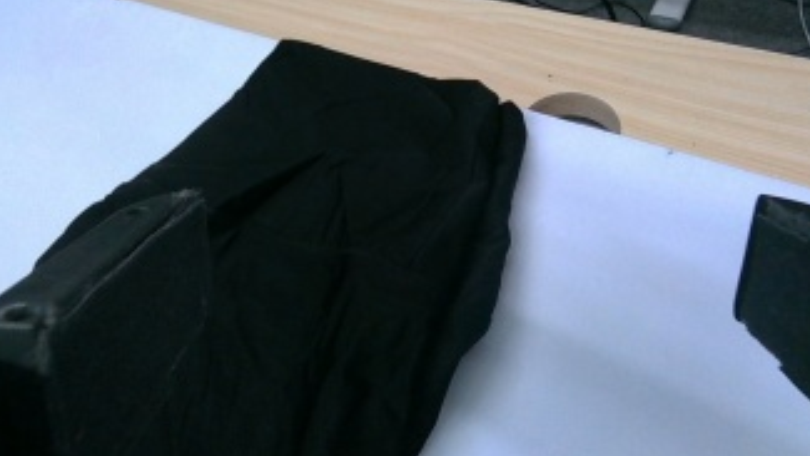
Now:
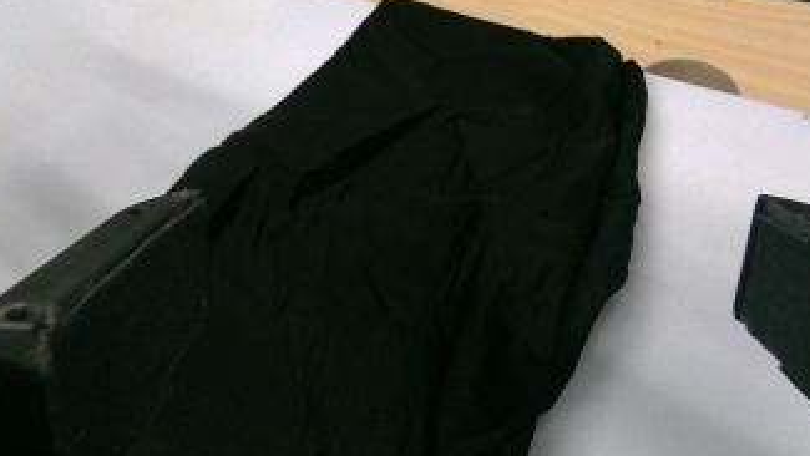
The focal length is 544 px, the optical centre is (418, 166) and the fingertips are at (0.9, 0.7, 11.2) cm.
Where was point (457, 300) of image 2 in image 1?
[321, 357]
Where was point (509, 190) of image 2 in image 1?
[378, 241]
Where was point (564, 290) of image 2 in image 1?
[423, 343]
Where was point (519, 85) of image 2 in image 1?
[403, 128]
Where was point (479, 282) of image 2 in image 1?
[340, 340]
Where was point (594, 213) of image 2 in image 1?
[460, 260]
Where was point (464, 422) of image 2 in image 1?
out of view
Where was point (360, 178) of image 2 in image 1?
[244, 229]
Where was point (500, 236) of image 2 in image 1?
[363, 291]
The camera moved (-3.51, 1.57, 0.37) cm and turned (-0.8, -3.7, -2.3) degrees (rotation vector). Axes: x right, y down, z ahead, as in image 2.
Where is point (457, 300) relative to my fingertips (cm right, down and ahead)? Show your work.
Match in image 1: (321, 357)
Lens distortion: small
With the camera's turn undone = (321, 357) rotated by (0.8, 3.7, 2.3) degrees = (350, 343)
Parallax in x = 350 - 457 = -107 px
Pixels from centre = 350 - 418 = -68 px
Depth = (focal length * move right - pixels from centre * move ahead) / parallax = (544 * (-3.51) - (-68) * 0.37) / (-107) = (-1909.44 - (-25.16)) / (-107) = -1884.28 / (-107) = 17.6 cm
Right of the camera = (x - centre x) * depth / focal length = (457 - 418) * 17.6 / 544 = 1.3 cm
Down from the camera = (y - centre y) * depth / focal length = (300 - 166) * 17.6 / 544 = 4.3 cm
Offset = (right, down, depth) - fingertips = (1.3, 4.3, 17.6) - (0.9, 0.7, 11.2) = (0.4, 3.6, 6.4) cm
Would the fingertips close on that exact spot? no
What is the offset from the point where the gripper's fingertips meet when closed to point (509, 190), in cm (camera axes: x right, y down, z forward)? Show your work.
Match in image 1: (378, 241)
Lens distortion: small
With the camera's turn undone = (378, 241) rotated by (0.8, 3.7, 2.3) degrees = (410, 232)
Parallax in x = 410 - 509 = -99 px
Pixels from centre = 410 - 418 = -8 px
Depth = (focal length * move right - pixels from centre * move ahead) / parallax = (544 * (-3.51) - (-8) * 0.37) / (-99) = (-1909.44 - (-2.96)) / (-99) = -1906.48 / (-99) = 19.3 cm
Right of the camera = (x - centre x) * depth / focal length = (509 - 418) * 19.3 / 544 = 3.2 cm
Down from the camera = (y - centre y) * depth / focal length = (190 - 166) * 19.3 / 544 = 0.9 cm
Offset = (right, down, depth) - fingertips = (3.2, 0.9, 19.3) - (0.9, 0.7, 11.2) = (2.3, 0.2, 8.1) cm
Would the fingertips close on that exact spot? no
